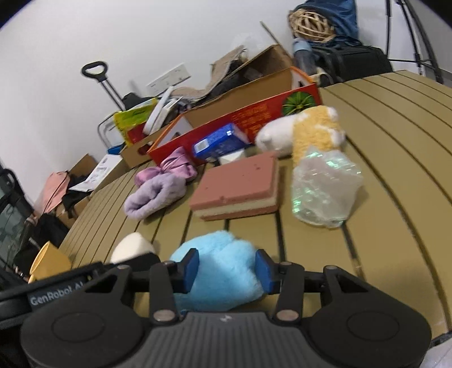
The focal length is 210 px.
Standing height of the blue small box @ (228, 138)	5.8 cm
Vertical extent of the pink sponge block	3.3 cm
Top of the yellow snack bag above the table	16.6 cm
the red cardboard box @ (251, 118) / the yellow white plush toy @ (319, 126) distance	14.1 cm
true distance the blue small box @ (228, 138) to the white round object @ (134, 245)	19.5 cm
